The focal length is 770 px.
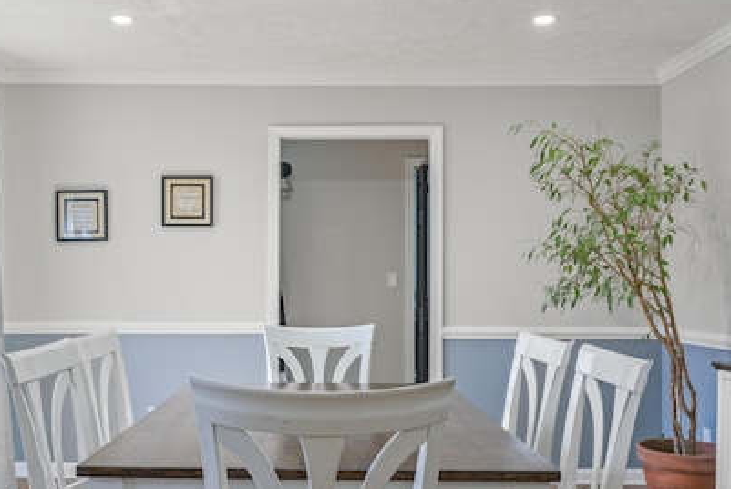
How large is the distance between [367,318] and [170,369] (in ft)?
6.03

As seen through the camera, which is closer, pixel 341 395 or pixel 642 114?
pixel 341 395

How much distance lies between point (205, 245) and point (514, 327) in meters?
1.91

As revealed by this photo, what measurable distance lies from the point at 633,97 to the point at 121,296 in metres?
3.27

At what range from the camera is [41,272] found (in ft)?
14.8

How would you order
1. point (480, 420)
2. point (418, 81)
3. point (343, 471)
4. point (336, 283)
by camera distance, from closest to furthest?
point (343, 471), point (480, 420), point (418, 81), point (336, 283)

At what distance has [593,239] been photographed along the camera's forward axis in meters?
3.88

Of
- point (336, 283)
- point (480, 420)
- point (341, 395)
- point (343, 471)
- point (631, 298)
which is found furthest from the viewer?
point (336, 283)

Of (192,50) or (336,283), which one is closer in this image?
(192,50)

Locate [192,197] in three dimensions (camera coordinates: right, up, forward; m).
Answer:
(-1.03, 0.27, 4.55)

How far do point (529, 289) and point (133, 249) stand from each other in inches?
93.2

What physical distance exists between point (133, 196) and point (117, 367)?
2.08 meters

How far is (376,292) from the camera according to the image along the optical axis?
233 inches

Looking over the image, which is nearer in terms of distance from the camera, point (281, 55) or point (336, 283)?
point (281, 55)

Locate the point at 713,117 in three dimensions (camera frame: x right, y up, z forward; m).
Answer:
(1.80, 0.65, 4.12)

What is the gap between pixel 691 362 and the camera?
169 inches

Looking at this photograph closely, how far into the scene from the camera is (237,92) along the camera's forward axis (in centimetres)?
461

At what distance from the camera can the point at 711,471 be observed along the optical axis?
11.7 feet

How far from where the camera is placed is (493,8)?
3.59 meters

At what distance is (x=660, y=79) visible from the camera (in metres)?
4.70

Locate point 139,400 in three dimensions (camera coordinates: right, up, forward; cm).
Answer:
(-135, -93, 450)

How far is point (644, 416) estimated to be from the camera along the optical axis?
4.63m

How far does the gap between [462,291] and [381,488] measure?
3303 mm
